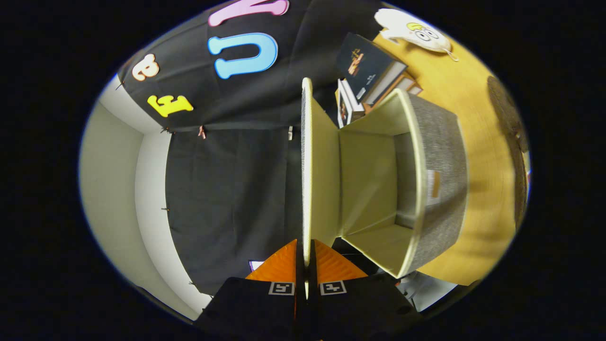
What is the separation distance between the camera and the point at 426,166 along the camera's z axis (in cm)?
13.0

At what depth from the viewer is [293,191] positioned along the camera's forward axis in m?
1.046

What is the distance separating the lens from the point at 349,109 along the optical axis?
0.386 meters

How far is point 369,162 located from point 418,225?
205 mm

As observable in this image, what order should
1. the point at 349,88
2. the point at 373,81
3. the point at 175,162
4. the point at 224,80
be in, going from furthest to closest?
1. the point at 175,162
2. the point at 224,80
3. the point at 349,88
4. the point at 373,81

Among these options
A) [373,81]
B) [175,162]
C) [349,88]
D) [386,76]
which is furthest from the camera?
[175,162]

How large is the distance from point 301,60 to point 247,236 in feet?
4.083

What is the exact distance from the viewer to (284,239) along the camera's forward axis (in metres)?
1.018

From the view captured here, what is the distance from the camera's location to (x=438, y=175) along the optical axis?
13.6 centimetres

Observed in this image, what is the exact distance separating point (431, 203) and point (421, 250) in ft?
0.227

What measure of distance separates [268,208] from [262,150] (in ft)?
1.482

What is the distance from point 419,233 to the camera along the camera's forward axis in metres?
0.129

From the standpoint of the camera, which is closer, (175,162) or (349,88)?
(349,88)

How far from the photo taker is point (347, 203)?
0.305 metres

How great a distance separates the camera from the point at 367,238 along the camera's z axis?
0.903 ft

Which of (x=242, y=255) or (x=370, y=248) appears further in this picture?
(x=242, y=255)

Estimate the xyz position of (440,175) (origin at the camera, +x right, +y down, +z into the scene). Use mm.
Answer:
(161, -2, 138)

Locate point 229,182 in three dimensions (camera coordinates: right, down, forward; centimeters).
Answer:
(-53.4, 4.7, 97.3)

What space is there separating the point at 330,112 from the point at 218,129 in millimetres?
806

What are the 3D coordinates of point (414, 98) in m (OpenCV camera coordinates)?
(0.128, -0.108, 0.129)

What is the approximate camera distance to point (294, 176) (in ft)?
3.455

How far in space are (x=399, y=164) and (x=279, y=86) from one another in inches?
28.45

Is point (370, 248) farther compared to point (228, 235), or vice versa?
point (228, 235)
